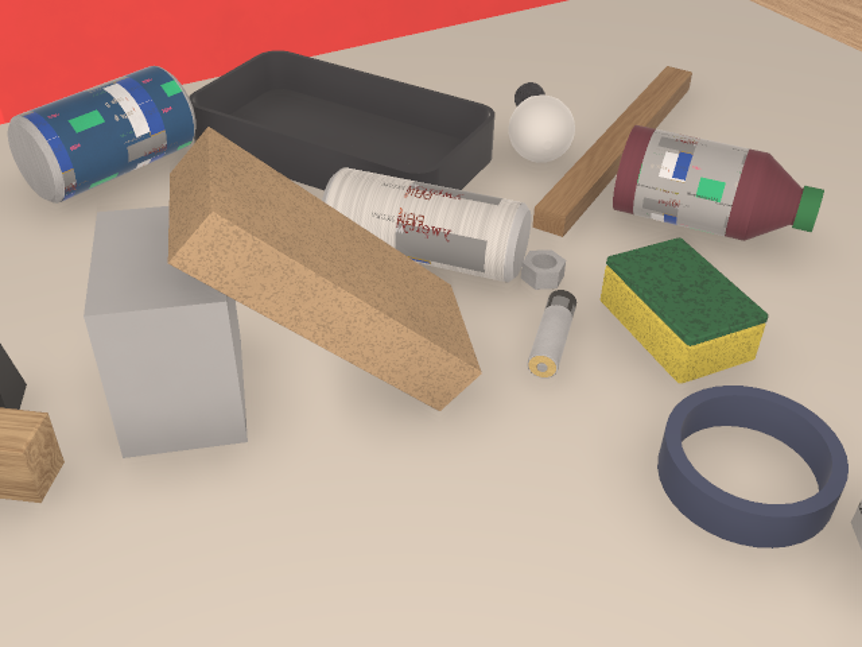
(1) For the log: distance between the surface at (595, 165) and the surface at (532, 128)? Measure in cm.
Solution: 5.5 cm
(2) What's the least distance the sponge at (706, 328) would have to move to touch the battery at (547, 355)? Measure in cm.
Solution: 2.1 cm
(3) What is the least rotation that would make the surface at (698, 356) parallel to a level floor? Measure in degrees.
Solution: 90°
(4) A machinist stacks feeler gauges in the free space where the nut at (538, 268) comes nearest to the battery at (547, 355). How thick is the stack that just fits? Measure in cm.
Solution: 2.1 cm
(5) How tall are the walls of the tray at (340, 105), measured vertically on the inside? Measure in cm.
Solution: 3.4 cm
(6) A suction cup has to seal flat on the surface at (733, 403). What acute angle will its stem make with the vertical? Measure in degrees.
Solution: 90°
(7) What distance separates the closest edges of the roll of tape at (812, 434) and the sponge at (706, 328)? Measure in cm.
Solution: 2.7 cm
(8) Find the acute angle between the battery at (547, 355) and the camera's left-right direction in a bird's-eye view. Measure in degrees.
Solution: 73°
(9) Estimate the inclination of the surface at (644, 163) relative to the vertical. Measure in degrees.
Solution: 40°
